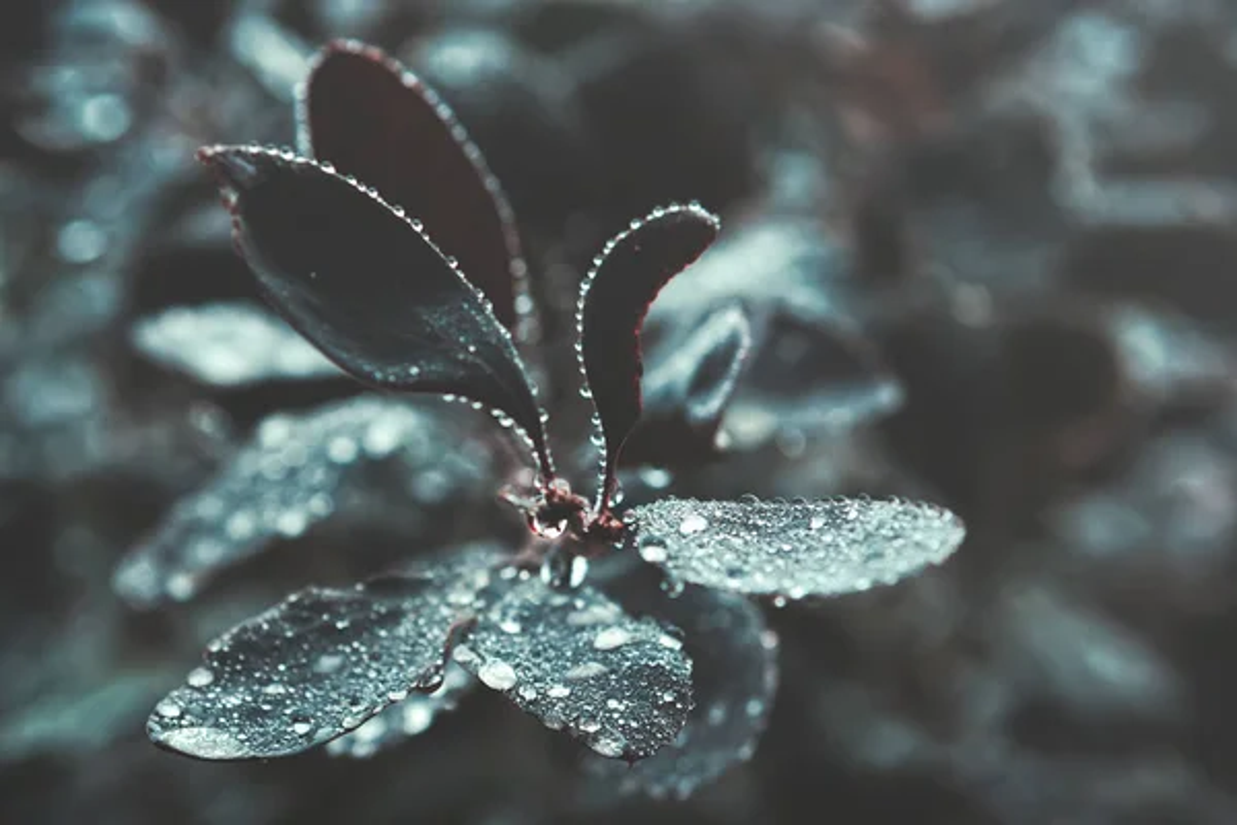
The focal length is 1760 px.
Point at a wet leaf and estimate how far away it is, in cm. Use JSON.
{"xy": [289, 491], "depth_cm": 11.3}
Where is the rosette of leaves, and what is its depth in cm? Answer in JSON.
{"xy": [483, 607], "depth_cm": 9.8}
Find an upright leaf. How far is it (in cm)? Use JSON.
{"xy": [370, 287], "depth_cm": 9.8}
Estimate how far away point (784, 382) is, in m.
0.129
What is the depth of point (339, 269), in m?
0.098
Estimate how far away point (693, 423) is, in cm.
10.8
